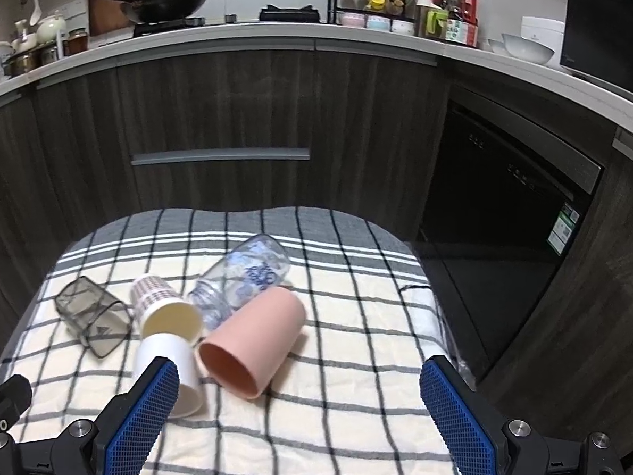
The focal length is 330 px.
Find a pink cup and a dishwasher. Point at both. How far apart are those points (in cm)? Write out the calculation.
Pink cup: at (252, 343), depth ~ 28.0 cm
Dishwasher: at (507, 202), depth ~ 57.6 cm
Difference in the image plane ~ 51.7 cm
Depth difference = 57.6 - 28.0 = 29.6 cm
Straight-line distance = sqrt(difference in the image plane**2 + depth difference**2) = sqrt(51.7**2 + 29.6**2) = 59.6 cm
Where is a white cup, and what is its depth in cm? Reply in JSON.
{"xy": [170, 347], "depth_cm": 27.6}
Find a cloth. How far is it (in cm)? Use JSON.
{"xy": [294, 463], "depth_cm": 25.5}
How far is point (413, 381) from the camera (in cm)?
32.4
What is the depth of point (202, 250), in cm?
48.2
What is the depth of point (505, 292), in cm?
59.2
